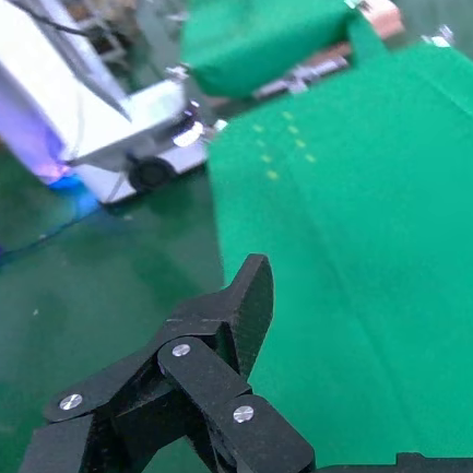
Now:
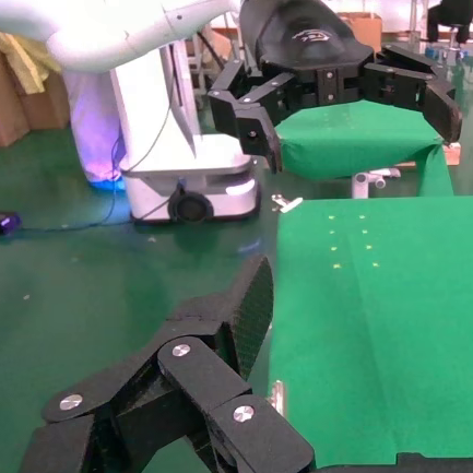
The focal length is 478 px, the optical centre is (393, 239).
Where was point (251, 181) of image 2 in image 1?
[197, 124]
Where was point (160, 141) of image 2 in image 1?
[85, 118]
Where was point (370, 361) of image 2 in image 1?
[326, 256]
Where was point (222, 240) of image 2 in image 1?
[194, 192]
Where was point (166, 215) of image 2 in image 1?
[131, 189]
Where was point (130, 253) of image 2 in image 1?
[113, 238]
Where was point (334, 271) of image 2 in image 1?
[272, 184]
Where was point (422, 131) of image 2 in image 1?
[332, 0]
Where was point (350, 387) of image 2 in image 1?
[310, 289]
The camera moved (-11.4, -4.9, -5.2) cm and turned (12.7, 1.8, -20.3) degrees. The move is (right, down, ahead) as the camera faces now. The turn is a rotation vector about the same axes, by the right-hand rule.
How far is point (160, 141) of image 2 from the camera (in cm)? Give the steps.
In image 1: (85, 118)
Lens distortion: small
Without the rotation = (85, 118) rotated by (-12.7, -1.8, 20.3) degrees = (122, 126)
Parallax in x = 122 - 160 = -38 px
Pixels from centre = 122 - 393 = -271 px
Depth = (focal length * move right - pixels from centre * move ahead) / parallax = (478 * (-11.4) - (-271) * (-5.2)) / (-38) = (-5449.2 - 1409.2) / (-38) = -6858.4 / (-38) = 180.5 cm
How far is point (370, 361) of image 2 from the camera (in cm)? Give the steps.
In image 1: (326, 256)
Lens distortion: small
Without the rotation = (326, 256) rotated by (-12.7, -1.8, 20.3) degrees = (288, 335)
Parallax in x = 288 - 370 = -82 px
Pixels from centre = 288 - 393 = -105 px
Depth = (focal length * move right - pixels from centre * move ahead) / parallax = (478 * (-11.4) - (-105) * (-5.2)) / (-82) = (-5449.2 - 546) / (-82) = -5995.2 / (-82) = 73.1 cm
